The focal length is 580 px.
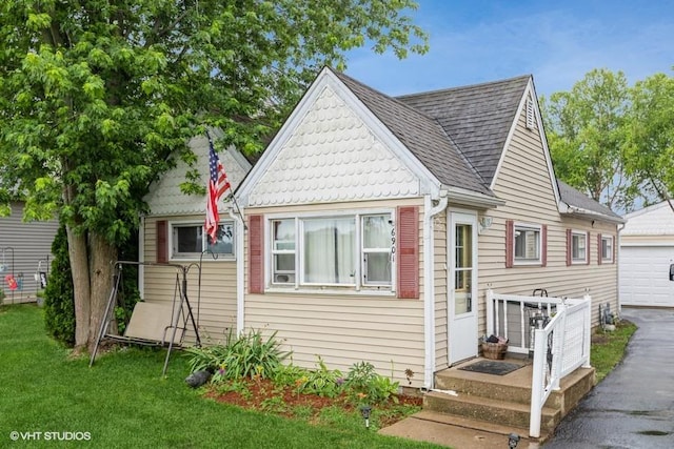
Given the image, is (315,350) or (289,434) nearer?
(289,434)

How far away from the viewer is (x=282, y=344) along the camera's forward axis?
356 inches

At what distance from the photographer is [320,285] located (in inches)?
341

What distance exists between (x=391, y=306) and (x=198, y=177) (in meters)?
4.84

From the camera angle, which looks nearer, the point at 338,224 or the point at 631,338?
the point at 338,224

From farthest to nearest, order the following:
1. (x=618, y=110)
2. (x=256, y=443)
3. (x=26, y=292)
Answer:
(x=618, y=110) → (x=26, y=292) → (x=256, y=443)

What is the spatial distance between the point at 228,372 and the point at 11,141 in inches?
190

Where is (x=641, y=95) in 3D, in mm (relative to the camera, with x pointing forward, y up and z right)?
(27203, 6046, 14231)

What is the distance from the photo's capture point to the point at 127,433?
641 cm

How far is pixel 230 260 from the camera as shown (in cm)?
1053

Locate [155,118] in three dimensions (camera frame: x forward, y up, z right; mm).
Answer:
(9750, 1779, -3039)

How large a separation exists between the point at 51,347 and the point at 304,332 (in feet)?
18.7

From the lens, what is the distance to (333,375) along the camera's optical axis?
812cm

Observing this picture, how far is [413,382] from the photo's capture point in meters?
7.65

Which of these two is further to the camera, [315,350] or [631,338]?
[631,338]

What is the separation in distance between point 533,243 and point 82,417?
8.08m

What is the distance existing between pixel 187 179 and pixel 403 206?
4938mm

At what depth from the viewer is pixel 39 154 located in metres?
8.67

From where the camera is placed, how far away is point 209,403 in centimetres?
759

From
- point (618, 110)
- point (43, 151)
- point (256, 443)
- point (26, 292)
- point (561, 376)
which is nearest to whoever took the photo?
point (256, 443)

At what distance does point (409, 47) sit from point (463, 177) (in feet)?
25.9

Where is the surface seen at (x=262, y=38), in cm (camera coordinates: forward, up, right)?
(1211, 387, -154)

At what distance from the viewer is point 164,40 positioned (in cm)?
1156
